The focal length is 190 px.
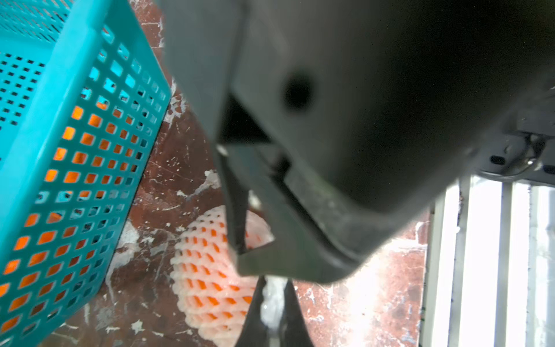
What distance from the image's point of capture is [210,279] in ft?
0.368

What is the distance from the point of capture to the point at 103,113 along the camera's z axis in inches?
4.55

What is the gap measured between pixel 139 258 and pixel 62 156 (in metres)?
0.108

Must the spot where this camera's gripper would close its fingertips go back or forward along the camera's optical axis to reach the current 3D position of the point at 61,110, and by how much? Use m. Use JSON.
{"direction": "back", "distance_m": 0.017}

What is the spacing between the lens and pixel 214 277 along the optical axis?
0.112m

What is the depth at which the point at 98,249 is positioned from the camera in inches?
5.84

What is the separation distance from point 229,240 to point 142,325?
14.9 cm

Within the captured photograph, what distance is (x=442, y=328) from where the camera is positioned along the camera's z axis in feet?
0.469

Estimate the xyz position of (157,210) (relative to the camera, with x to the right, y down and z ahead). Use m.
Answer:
(-0.108, 0.032, 0.177)

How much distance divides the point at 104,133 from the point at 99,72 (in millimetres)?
34

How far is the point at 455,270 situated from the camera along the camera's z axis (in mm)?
148

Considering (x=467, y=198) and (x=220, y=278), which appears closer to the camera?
(x=220, y=278)

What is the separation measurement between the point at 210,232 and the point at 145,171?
0.344 feet

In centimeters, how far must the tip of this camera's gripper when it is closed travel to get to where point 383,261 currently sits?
10.4

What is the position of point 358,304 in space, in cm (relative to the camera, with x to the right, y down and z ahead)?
(6.3, 9.6, 15.0)

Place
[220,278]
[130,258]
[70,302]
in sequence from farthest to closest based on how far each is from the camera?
[130,258] > [70,302] > [220,278]

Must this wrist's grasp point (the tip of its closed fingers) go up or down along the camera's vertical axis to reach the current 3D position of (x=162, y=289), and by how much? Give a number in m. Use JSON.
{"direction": "down", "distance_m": 0.043}

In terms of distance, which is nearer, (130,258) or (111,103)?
(111,103)

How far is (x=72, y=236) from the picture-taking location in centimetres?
12.1

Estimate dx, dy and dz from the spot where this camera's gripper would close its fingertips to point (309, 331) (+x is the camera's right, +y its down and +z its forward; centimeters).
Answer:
(2.6, 6.4, 5.5)

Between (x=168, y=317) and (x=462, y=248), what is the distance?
24.1 centimetres

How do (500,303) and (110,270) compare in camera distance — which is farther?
(110,270)

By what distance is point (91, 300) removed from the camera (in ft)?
0.559

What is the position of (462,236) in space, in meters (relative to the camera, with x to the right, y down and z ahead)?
(0.145, 0.046, 0.151)

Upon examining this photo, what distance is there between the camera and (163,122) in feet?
0.622

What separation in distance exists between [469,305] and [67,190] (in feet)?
0.898

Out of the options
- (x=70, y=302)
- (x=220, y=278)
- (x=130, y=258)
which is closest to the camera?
(x=220, y=278)
